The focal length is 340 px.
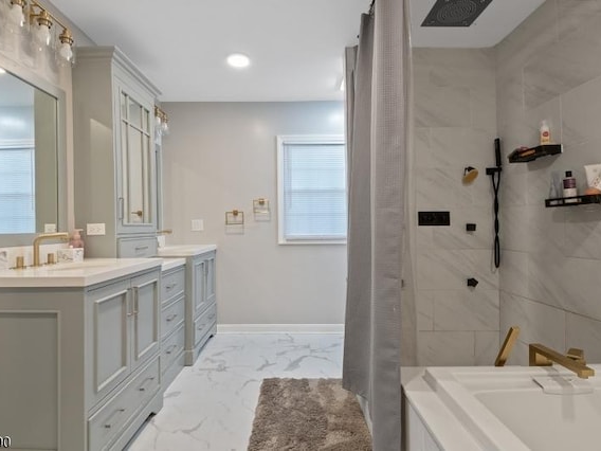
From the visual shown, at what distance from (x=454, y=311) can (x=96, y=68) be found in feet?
9.45

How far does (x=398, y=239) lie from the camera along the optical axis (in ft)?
4.06

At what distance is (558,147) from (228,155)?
289cm

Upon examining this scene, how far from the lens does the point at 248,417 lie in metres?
2.04

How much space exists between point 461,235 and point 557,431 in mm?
1398

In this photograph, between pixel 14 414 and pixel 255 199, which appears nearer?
pixel 14 414

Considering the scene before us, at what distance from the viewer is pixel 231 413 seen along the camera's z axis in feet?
6.84

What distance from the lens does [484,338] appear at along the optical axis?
2379 mm

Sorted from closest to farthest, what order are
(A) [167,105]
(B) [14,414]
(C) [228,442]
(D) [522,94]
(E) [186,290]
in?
1. (B) [14,414]
2. (C) [228,442]
3. (D) [522,94]
4. (E) [186,290]
5. (A) [167,105]

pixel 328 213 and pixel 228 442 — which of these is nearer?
pixel 228 442

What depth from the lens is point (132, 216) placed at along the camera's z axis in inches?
96.4

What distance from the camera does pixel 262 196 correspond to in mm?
3731

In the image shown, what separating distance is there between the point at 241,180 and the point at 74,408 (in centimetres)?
270

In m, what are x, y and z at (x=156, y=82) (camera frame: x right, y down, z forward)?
(-1.37, -1.36, 3.19)

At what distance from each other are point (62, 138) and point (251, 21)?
1.43m

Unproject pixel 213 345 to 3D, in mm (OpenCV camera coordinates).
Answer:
(-850, 1167, 3286)

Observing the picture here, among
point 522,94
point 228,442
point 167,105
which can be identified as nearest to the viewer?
point 228,442

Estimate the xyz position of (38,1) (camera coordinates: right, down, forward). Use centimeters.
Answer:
(-151, -129, 192)

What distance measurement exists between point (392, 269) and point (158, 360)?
5.41 ft

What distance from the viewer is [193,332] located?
2862 mm

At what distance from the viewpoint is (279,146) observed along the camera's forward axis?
147 inches

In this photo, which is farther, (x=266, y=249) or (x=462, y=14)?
(x=266, y=249)

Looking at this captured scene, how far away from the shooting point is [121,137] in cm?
229
